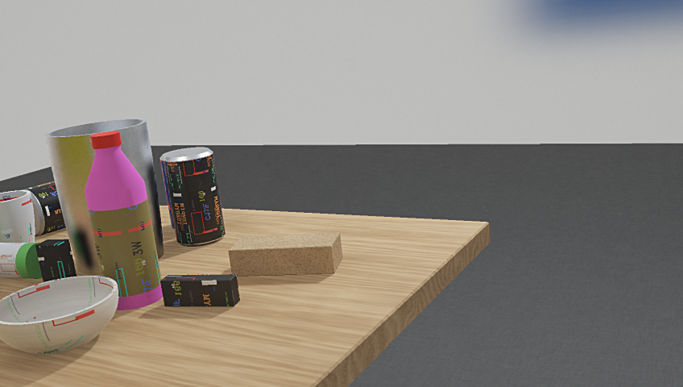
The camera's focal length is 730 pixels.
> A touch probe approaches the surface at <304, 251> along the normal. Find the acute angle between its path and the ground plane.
about 1 degree
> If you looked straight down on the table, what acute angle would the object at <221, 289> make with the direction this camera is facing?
about 74 degrees
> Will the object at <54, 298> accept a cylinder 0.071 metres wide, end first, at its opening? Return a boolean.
true
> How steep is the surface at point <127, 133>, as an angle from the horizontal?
about 90 degrees
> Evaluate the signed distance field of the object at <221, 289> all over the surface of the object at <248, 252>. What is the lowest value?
about 0.068 metres
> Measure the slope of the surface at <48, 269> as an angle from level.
about 90 degrees
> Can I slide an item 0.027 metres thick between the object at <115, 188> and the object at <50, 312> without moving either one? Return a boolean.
false
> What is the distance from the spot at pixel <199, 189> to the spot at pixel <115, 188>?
about 0.210 metres
